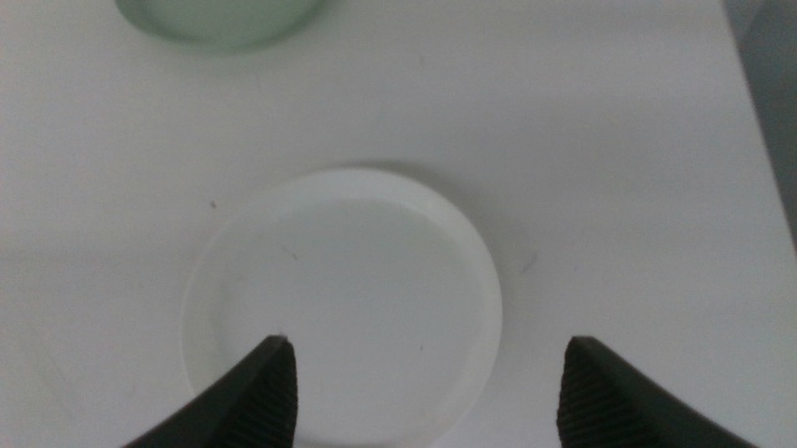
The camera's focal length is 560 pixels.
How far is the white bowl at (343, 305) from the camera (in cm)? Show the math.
Actual size ~ 18.7 cm
Edges: (182, 308), (501, 308)
Size in the image = 501 - 182 = 319 px
Depth = focal length * actual size / size in the image = 560 * 18.7 / 319 = 32.8 cm
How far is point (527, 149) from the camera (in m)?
0.380
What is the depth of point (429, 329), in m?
0.328
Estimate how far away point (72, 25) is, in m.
0.475
